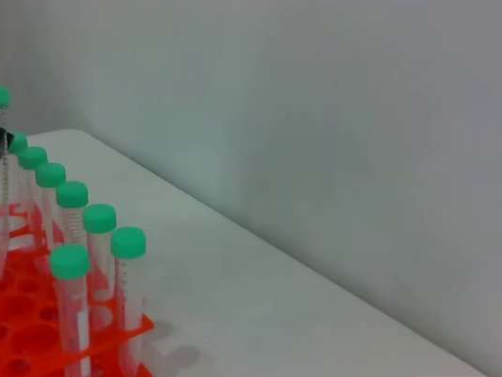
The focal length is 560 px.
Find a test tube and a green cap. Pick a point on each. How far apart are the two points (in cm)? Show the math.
Test tube: at (68, 262), depth ~ 31.9 cm
Green cap: at (129, 241), depth ~ 33.9 cm
Gap across the image ~ 3.3 cm
Depth gap = 33.9 - 31.9 = 2.0 cm
Total distance = sqrt(gap across the image**2 + depth gap**2) = sqrt(3.3**2 + 2.0**2) = 3.9 cm
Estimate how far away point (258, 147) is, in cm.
56.6
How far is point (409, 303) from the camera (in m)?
0.482
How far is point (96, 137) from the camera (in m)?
0.825
